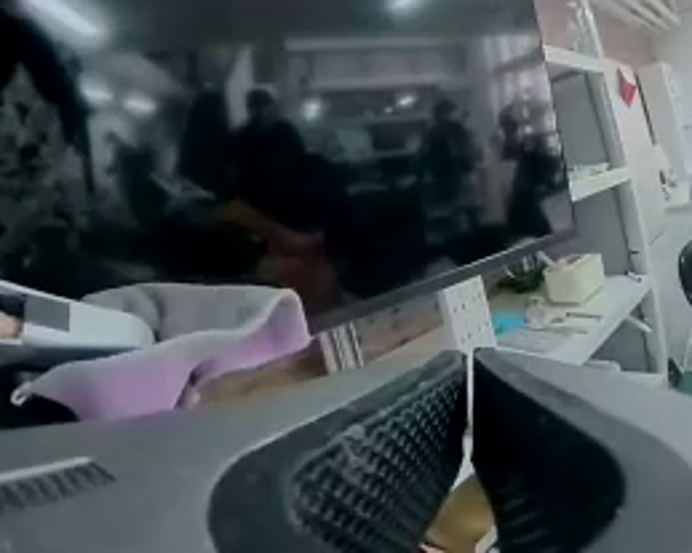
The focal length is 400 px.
Which lies at a shorter distance from the camera: pixel x=586, y=337 or pixel x=313, y=25? Answer in JSON.
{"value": "pixel x=313, y=25"}
How far off is pixel x=420, y=41 from whoever took this picture (cm)? Answer in JSON.
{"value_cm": 32.0}
how far away is pixel x=185, y=121 from the camera in this shot
Measure in cm. Answer in JSON.
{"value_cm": 27.6}
